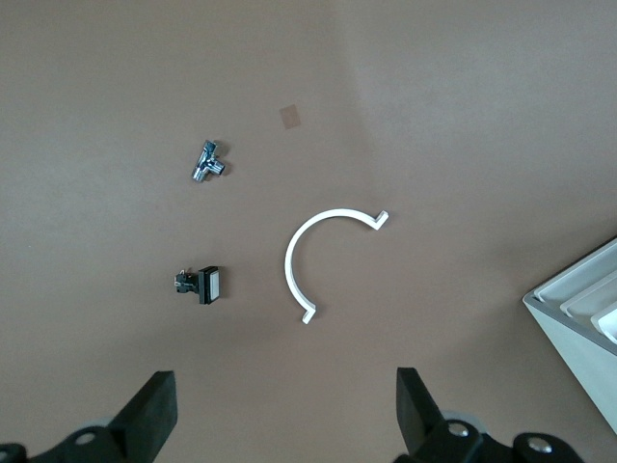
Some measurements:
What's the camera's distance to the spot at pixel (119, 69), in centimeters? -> 52.1 centimeters
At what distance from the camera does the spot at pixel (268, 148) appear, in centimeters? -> 53.0 centimeters
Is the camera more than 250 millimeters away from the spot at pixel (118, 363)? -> Yes
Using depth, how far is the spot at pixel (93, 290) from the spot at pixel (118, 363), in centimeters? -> 12.1 centimeters
